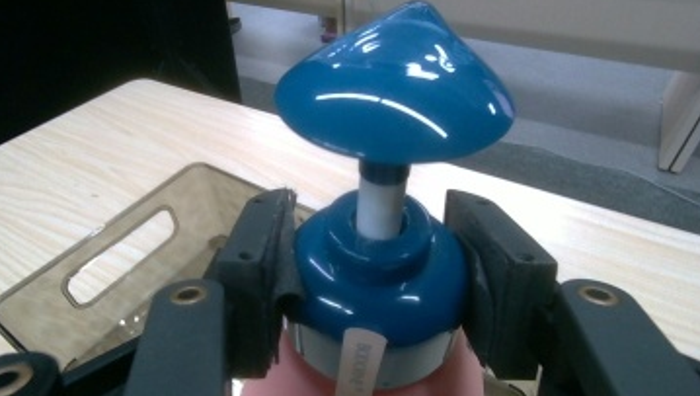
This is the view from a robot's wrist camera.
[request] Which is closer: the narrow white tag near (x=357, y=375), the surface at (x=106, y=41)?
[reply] the narrow white tag near (x=357, y=375)
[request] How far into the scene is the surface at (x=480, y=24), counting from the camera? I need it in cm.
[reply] 144.2 centimeters
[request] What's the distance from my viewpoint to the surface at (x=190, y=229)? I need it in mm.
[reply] 322 millimeters
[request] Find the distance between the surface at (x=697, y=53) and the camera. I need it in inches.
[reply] 48.0 inches
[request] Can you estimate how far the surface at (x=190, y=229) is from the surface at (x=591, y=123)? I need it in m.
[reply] 1.701 meters
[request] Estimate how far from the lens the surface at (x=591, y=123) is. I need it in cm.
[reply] 163.8 centimeters
